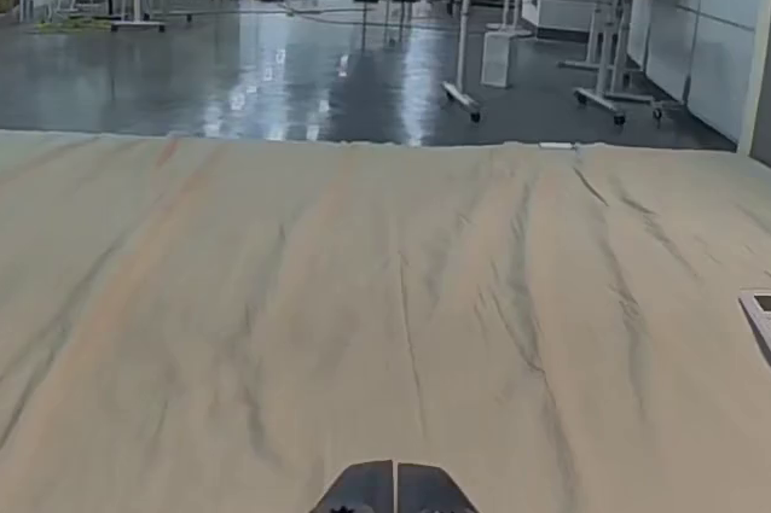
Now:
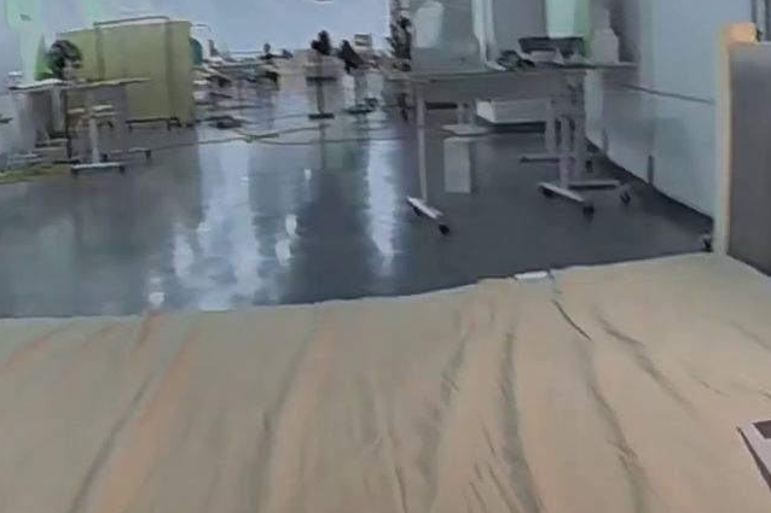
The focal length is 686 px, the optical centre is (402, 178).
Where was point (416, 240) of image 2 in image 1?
[446, 124]
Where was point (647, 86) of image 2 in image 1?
[694, 7]
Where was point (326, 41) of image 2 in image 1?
out of view
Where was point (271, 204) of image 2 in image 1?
[306, 76]
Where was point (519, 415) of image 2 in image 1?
[526, 253]
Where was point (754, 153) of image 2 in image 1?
out of view
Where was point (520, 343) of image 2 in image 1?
[536, 195]
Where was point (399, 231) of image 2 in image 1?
[430, 113]
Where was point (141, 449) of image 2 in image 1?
[156, 242]
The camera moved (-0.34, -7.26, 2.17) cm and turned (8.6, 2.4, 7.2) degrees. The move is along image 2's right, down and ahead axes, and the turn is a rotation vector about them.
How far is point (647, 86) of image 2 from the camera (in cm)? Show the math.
In image 1: (694, 7)
Lens distortion: too large to triangulate
Depth ≈ 353.2 cm
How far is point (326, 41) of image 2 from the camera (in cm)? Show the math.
In image 1: out of view, so can't triangulate
Depth ≈ 666.9 cm
